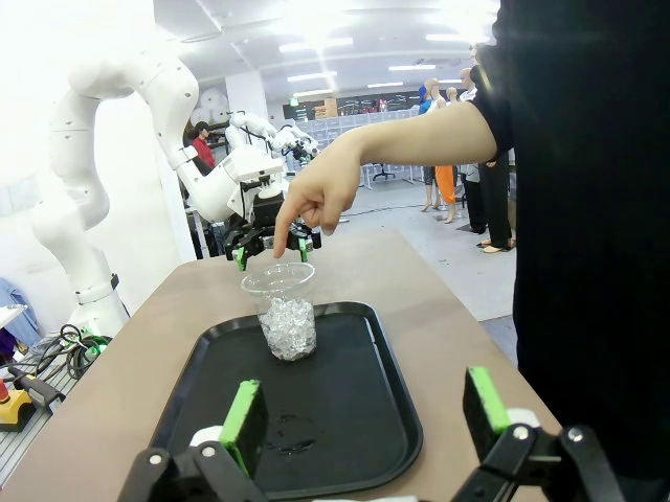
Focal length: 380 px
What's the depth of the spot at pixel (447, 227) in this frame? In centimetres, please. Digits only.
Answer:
433.6
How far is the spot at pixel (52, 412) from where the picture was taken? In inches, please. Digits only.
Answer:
22.5
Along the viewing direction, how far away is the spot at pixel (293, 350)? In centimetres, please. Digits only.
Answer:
43.4
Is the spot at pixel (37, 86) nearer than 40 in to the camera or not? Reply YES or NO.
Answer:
NO
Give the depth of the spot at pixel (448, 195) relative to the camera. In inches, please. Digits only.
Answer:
176.5
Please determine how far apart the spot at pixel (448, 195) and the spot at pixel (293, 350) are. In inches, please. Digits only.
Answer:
174.4
